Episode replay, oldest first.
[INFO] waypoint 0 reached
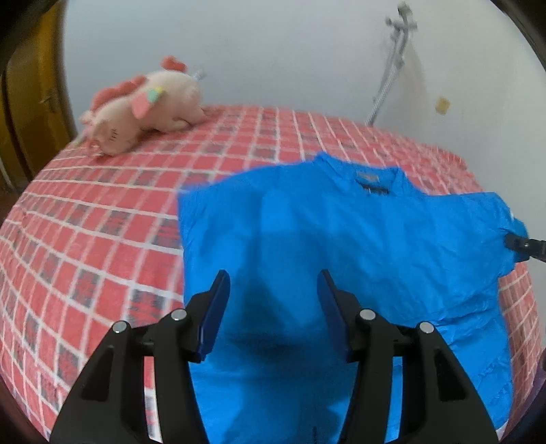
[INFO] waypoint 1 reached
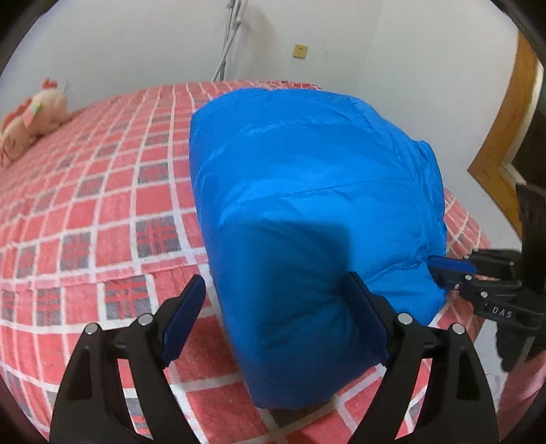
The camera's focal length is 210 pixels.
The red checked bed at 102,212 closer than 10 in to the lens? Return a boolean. True
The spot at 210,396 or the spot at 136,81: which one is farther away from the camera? spot at 136,81
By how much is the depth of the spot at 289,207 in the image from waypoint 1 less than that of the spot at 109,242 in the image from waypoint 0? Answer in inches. 4
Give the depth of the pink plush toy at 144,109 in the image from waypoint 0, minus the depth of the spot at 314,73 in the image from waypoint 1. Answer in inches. -31
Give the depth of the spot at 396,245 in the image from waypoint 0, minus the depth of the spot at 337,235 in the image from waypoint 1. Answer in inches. 5
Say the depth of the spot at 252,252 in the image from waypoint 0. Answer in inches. 7
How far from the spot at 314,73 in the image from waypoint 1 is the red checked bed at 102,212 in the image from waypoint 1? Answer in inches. 55
